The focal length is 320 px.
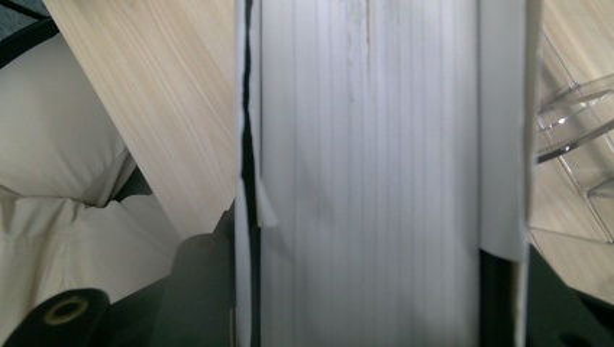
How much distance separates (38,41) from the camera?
45.7cm

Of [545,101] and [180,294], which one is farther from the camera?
[545,101]

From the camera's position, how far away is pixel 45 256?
0.346 meters

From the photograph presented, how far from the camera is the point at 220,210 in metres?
0.277

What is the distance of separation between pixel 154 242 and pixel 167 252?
22 millimetres

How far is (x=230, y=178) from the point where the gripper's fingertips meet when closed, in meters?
0.181

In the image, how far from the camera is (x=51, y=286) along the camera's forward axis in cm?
33.1

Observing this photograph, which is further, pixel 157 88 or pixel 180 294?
pixel 157 88

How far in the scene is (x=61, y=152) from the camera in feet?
1.251

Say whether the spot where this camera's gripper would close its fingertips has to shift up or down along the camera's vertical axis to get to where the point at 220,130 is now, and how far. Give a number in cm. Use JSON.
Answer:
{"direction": "up", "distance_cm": 4.4}

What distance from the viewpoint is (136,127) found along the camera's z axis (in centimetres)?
28.3

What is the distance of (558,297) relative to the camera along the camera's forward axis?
59 millimetres

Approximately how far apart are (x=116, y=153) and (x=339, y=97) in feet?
1.440

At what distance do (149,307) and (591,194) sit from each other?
0.337 meters

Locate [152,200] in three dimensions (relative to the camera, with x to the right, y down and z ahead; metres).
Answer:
(-0.195, 0.035, 0.398)

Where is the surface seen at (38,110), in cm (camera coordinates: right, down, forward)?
(-32.1, -7.5, 37.4)

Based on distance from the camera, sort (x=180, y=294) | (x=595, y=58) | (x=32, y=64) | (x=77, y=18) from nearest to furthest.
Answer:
(x=180, y=294)
(x=595, y=58)
(x=77, y=18)
(x=32, y=64)

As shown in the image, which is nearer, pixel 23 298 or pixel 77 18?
pixel 77 18

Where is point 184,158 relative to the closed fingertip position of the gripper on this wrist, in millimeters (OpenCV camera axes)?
(-117, -20, 167)

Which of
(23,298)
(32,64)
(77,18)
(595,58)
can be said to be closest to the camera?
(595,58)

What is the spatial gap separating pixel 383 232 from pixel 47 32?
0.598m

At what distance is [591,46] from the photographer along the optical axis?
263mm

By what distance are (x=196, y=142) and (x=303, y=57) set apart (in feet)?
0.768

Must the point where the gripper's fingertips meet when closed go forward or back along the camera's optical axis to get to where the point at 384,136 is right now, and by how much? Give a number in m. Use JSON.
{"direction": "back", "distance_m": 0.046}

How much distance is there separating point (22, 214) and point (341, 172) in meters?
0.429

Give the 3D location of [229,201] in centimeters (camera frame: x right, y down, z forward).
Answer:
(-6.7, 2.5, 27.6)

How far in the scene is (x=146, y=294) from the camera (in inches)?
2.56
